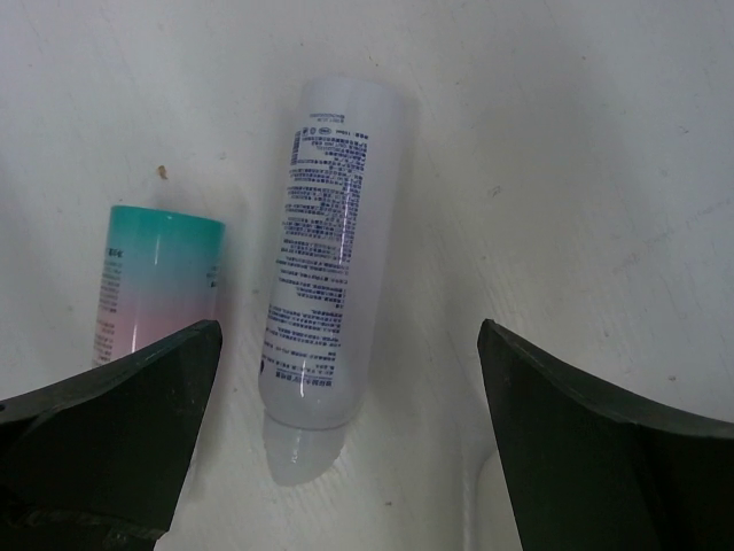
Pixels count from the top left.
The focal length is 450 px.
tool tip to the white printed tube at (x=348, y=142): 3 inches
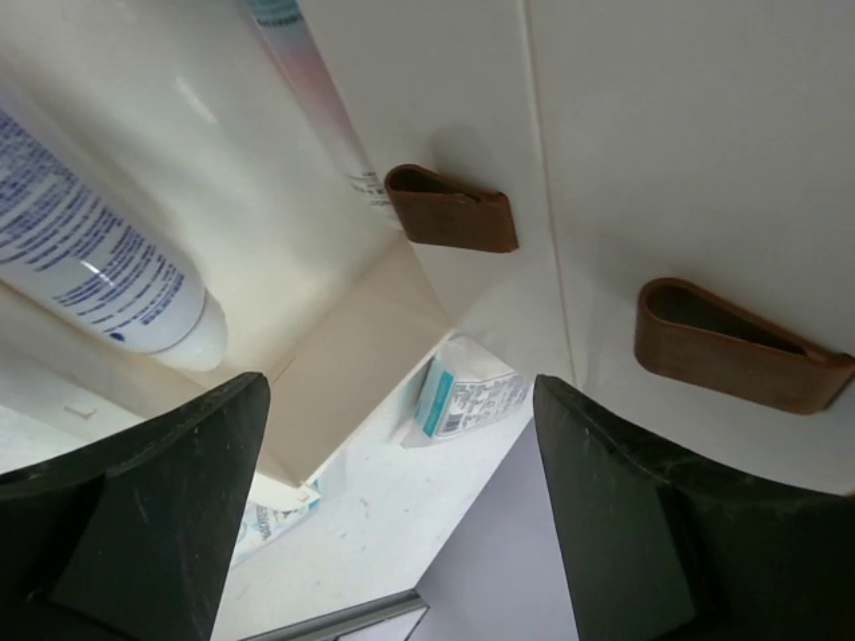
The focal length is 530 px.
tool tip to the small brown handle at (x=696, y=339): 3 inches
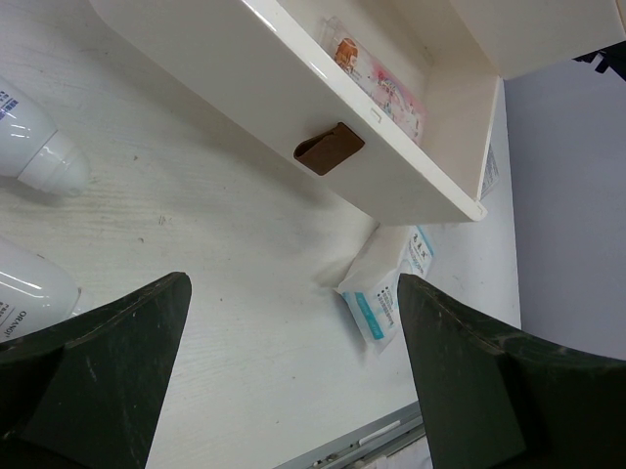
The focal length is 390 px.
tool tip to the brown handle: 4 inches
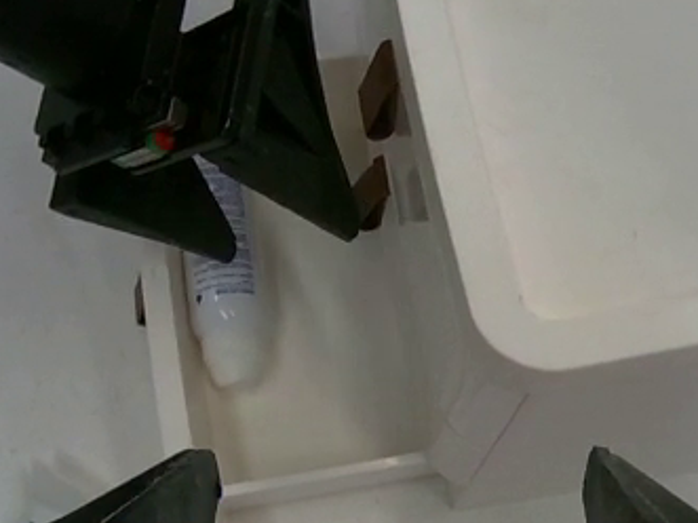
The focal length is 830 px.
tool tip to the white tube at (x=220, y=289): 12 inches
